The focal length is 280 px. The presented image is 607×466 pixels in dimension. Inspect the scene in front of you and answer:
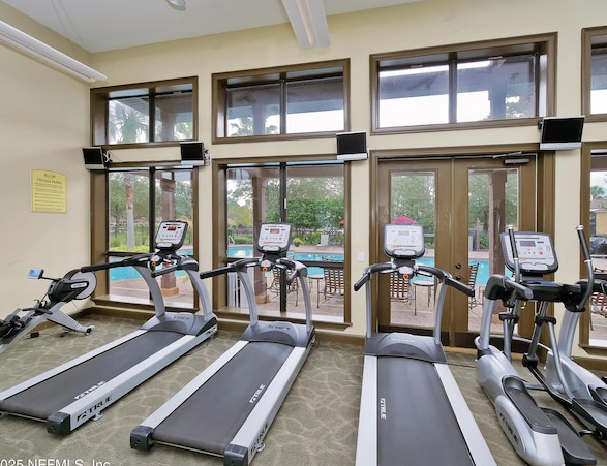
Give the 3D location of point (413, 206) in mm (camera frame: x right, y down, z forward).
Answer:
(1491, -364, 3805)

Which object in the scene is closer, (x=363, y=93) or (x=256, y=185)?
(x=363, y=93)

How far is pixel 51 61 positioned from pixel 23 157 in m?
1.73

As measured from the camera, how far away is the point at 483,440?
1940 mm

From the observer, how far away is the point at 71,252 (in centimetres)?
478

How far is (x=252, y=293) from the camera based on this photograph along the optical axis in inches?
148

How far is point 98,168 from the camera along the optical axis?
4846 millimetres

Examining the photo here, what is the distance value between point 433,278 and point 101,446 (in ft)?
12.3

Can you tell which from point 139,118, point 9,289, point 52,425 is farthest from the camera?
point 139,118

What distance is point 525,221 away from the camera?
11.4 ft

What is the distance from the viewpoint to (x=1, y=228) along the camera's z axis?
12.9 feet

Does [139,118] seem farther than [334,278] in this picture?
Yes

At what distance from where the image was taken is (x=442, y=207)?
3.69 m

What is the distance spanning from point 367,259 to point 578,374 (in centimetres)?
224

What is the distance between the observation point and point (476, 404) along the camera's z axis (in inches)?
102

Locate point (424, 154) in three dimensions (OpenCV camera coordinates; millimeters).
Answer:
(1555, -1006, 3595)

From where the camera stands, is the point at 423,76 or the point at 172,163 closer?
the point at 423,76

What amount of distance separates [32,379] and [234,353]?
6.04 ft

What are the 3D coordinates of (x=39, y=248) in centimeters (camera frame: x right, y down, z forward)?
(-392, 23, 435)

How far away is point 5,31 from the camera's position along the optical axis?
268 centimetres

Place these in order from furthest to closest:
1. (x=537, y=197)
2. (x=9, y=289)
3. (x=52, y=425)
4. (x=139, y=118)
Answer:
(x=139, y=118) → (x=9, y=289) → (x=537, y=197) → (x=52, y=425)

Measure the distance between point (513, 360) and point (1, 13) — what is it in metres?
7.97

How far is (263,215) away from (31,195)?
333cm
